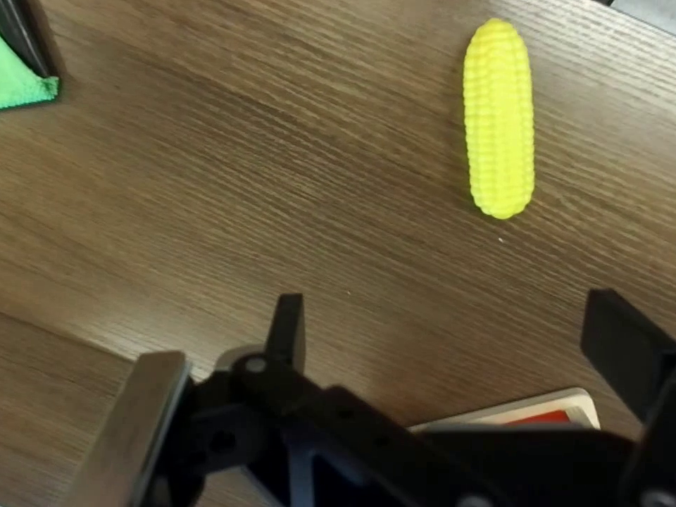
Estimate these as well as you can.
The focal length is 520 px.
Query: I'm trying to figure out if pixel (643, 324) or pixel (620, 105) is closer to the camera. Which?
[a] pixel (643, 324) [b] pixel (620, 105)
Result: [a] pixel (643, 324)
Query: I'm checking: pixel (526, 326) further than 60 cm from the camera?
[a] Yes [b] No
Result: [b] No
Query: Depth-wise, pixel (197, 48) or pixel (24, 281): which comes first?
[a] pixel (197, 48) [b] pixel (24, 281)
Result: [a] pixel (197, 48)
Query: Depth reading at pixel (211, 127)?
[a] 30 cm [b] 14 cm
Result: [a] 30 cm
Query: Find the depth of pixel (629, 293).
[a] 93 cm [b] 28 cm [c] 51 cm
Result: [b] 28 cm
